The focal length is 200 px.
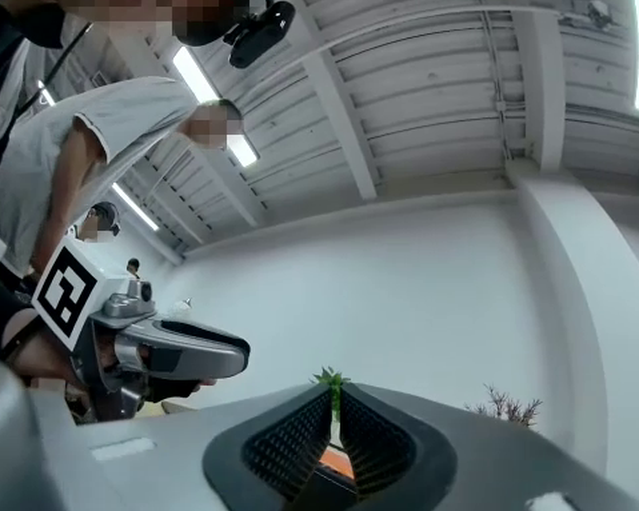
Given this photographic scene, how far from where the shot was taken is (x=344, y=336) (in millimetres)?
1275

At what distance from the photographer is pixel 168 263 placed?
4.150 metres

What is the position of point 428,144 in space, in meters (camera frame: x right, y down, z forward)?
(0.965, -1.049, 1.614)

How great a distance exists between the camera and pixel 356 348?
1.173m

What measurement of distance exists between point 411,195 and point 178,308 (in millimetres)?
1970

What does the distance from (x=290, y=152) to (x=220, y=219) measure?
1.954 metres

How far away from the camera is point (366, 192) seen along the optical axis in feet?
6.221

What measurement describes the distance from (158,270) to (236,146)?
3883mm

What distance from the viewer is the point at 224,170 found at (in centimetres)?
244.2

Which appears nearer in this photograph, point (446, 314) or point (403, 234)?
point (446, 314)

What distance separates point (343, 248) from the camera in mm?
1842

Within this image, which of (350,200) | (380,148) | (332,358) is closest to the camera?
(332,358)

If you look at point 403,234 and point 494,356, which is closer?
point 494,356

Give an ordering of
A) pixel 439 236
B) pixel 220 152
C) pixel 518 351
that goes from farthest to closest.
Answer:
pixel 220 152 > pixel 439 236 > pixel 518 351

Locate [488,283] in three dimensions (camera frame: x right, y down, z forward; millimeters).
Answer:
(1024, 139, 972)

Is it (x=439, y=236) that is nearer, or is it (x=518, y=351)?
(x=518, y=351)

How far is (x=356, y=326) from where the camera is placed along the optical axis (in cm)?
128.2

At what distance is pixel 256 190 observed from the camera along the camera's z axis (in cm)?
272.7

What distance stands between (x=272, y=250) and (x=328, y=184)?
1.011 metres

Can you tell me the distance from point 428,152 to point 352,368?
194.8 centimetres

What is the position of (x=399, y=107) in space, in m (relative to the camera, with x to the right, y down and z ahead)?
(0.647, -1.302, 1.498)

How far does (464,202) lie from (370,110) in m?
1.155

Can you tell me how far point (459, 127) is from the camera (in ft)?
4.559
